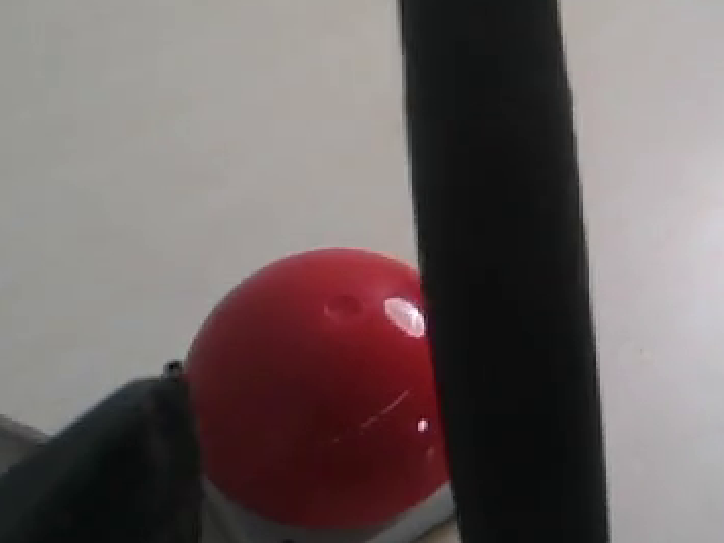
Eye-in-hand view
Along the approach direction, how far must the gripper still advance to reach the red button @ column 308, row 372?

Roughly 0.138 m.

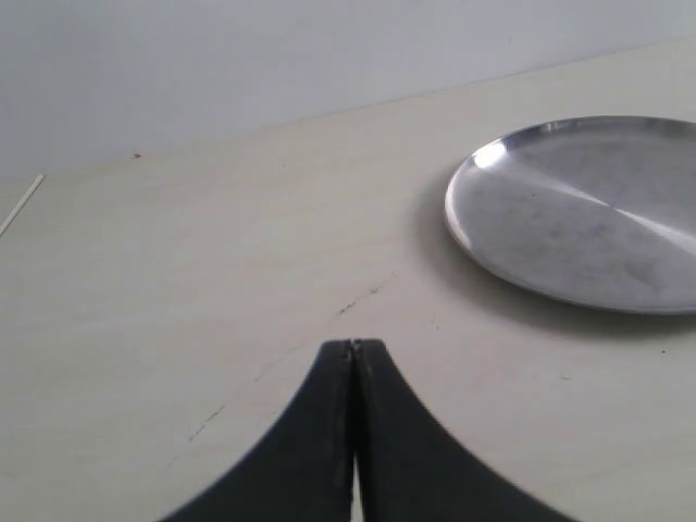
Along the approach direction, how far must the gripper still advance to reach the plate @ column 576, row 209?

Roughly 0.309 m.

